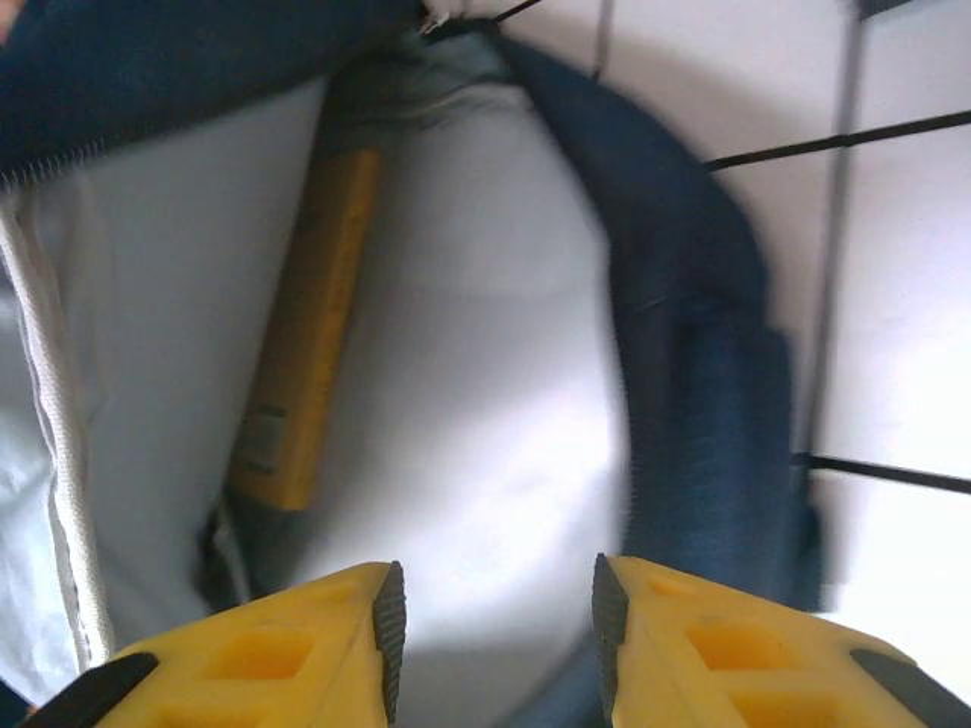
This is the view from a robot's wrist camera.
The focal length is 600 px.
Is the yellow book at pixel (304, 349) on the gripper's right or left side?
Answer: Left.
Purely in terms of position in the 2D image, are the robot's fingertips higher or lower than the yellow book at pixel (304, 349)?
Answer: Lower.
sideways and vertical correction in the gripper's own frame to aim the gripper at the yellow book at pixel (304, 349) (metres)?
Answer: Left by 0.102 m, down by 0.064 m.
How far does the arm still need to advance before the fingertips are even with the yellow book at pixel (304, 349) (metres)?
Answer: 0.230 m.
